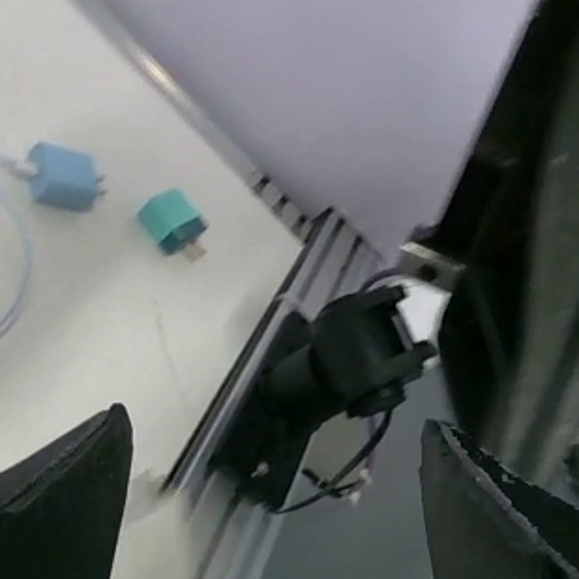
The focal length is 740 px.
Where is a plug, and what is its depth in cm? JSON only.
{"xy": [177, 225], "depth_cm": 61.0}
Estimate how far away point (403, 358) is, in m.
0.520
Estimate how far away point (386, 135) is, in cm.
76.4
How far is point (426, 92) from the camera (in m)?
0.724
